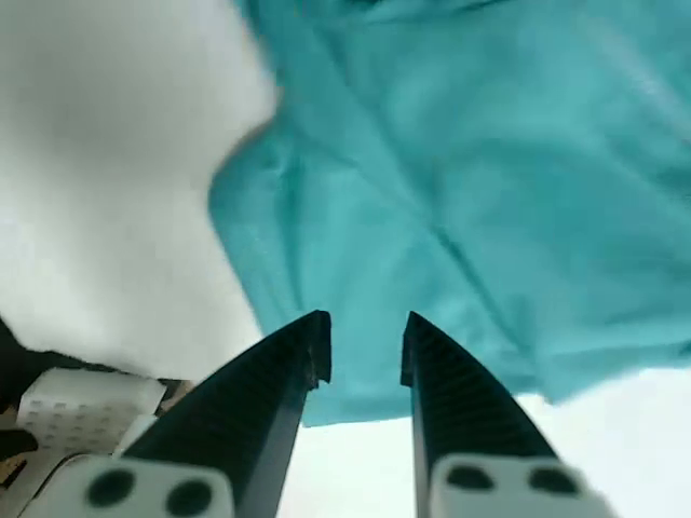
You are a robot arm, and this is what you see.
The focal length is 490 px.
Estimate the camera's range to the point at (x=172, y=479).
0.072 m
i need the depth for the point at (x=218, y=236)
0.171 m
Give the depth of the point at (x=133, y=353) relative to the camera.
0.206 m
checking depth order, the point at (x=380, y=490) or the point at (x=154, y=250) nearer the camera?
the point at (x=154, y=250)
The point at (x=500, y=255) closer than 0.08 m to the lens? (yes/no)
no
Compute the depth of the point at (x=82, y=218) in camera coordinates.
0.174 m
